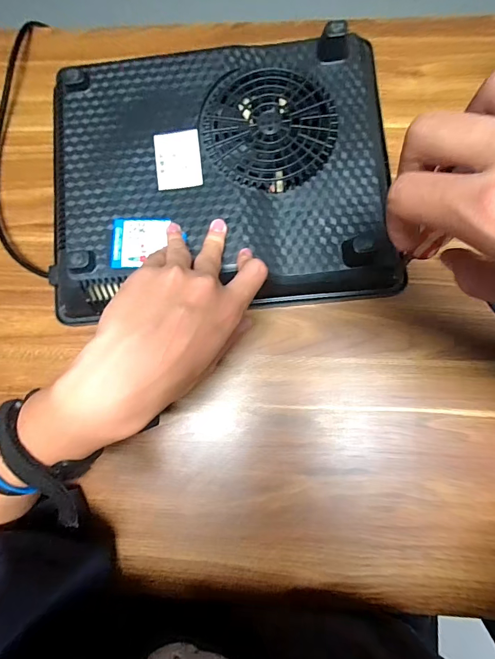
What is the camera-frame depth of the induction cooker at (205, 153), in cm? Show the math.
Opposite edges: (53, 171), (390, 171)
Real span across the view: about 32.3 cm
Span in pixels = 390 - 53 = 337 px
Focal length: about 370 px
Distance from the camera = focal length * real span / span in pixels = 370 * 32.3 / 337 = 35.5 cm
